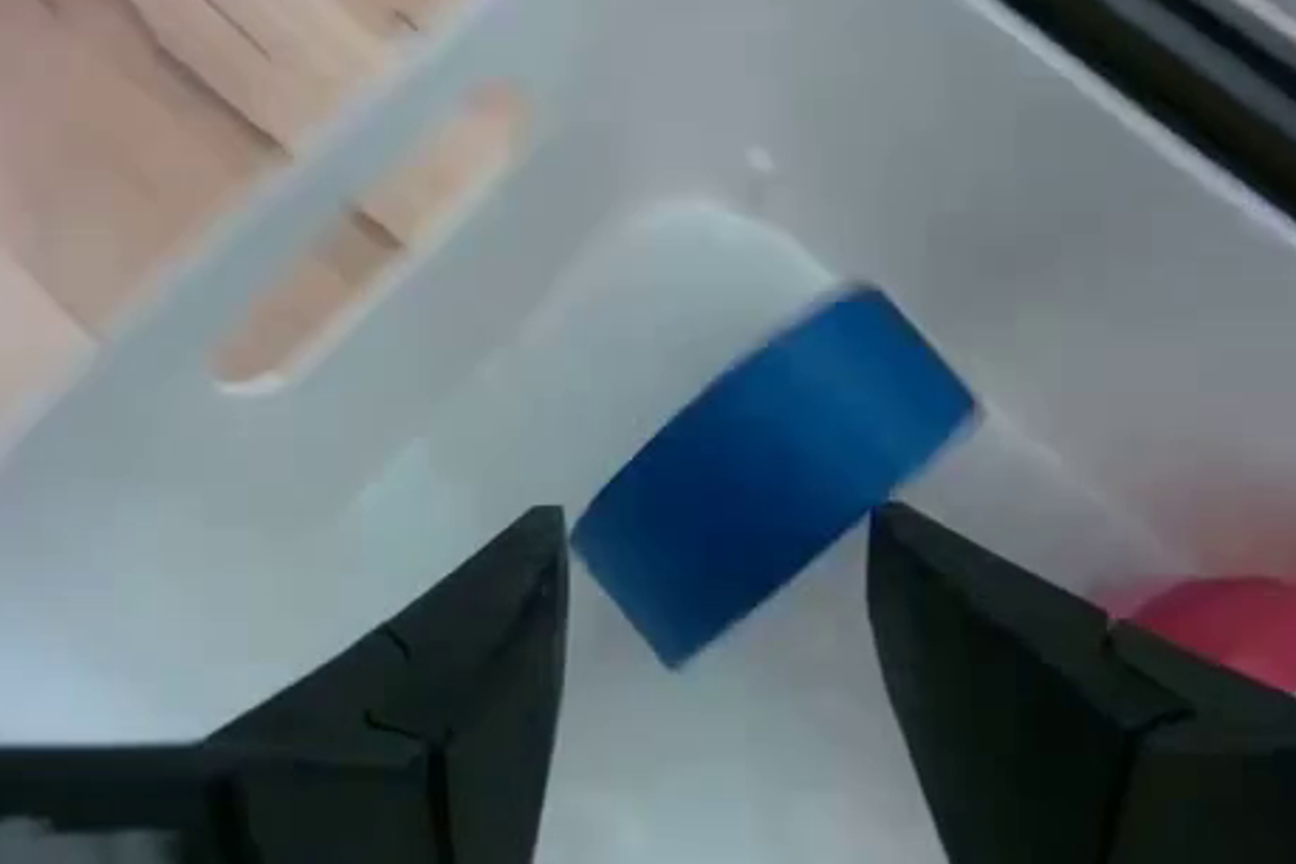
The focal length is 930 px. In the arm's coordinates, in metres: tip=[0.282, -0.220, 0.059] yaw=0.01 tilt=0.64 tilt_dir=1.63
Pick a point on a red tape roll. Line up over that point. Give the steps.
Red tape roll: at (1291, 645)
Where the gripper would land: (741, 560)
Offset right in the picture ≈ 0.076 m
Offset up in the picture ≈ -0.010 m
Picture right, in the arm's axes = (cos(yaw), sin(yaw)) = (cos(0.01), sin(0.01)) = (1.000, 0.010)
Picture up, in the arm's axes = (-sin(yaw), cos(yaw)) = (-0.010, 1.000)
Move = offset right × picture right + offset up × picture up = 0.076 × (1.000, 0.010) + (-0.010) × (-0.010, 1.000) = (0.076, -0.009) m
Goal = tip + move = (0.282, -0.220) + (0.076, -0.009) = (0.358, -0.229) m
Distance to move = √(0.076² + (-0.009)²) = 0.077 m
Lined up before the move (within 0.02 m)? 0.077 ≥ 0.02, so no
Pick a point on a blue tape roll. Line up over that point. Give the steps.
Blue tape roll: at (775, 478)
Where the gripper would land: (741, 560)
Offset right in the picture ≈ 0.004 m
Offset up in the picture ≈ 0.009 m
Picture right, in the arm's axes = (cos(yaw), sin(yaw)) = (cos(0.01), sin(0.01)) = (1.000, 0.010)
Picture up, in the arm's axes = (-sin(yaw), cos(yaw)) = (-0.010, 1.000)
Move = offset right × picture right + offset up × picture up = 0.004 × (1.000, 0.010) + 0.009 × (-0.010, 1.000) = (0.004, 0.009) m
Goal = tip + move = (0.282, -0.220) + (0.004, 0.009) = (0.286, -0.211) m
Distance to move = √(0.004² + 0.009²) = 0.010 m
Lined up before the move (within 0.02 m)? 0.010 < 0.02, so yes
